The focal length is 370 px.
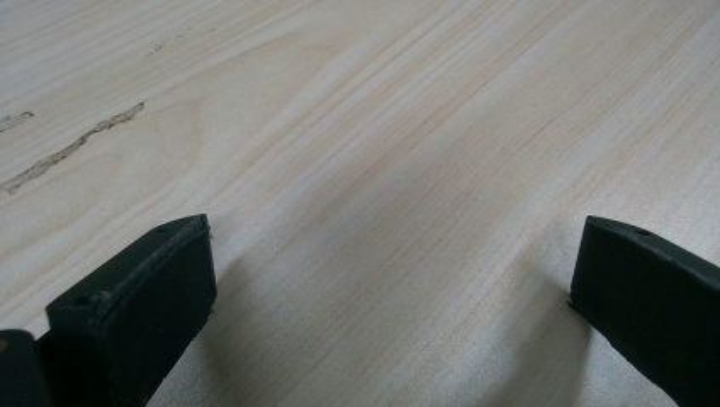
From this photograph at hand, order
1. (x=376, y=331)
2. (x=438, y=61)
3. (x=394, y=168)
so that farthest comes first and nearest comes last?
1. (x=438, y=61)
2. (x=394, y=168)
3. (x=376, y=331)

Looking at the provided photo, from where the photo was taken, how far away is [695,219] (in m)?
0.110

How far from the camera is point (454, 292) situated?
0.101 meters

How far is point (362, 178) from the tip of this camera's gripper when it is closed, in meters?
0.017

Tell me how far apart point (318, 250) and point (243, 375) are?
37 mm

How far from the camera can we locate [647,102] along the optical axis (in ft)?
0.426

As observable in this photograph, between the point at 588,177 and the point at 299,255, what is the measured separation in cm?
9.4

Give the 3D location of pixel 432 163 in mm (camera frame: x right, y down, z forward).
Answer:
(24, -13, 119)

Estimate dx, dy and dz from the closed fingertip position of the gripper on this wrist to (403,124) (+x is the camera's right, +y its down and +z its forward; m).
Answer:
(0.005, -0.033, 0.013)

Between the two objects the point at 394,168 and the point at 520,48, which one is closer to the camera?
the point at 394,168

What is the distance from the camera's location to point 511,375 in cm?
9.2

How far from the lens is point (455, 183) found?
115 mm

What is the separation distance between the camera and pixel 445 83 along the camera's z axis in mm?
133

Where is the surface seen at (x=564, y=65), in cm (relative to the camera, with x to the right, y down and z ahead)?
(7.8, -5.2, 13.8)

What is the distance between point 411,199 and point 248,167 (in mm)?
53

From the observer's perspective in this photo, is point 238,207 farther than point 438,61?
No

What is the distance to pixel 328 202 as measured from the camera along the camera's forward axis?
0.113 m

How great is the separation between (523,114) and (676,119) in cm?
5.3

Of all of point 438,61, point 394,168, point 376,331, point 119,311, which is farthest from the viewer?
point 438,61

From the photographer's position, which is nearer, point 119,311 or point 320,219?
point 119,311

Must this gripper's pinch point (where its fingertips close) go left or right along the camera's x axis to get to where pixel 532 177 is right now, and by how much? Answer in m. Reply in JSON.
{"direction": "right", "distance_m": 0.045}

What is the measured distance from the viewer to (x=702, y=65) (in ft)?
0.451

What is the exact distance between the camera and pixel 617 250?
0.072 meters

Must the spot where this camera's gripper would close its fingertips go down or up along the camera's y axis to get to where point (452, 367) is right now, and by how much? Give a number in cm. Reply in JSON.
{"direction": "down", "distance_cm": 3.5}

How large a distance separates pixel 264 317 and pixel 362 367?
0.029 metres

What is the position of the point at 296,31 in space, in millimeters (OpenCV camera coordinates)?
(-25, -68, 145)

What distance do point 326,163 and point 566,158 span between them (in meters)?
0.078
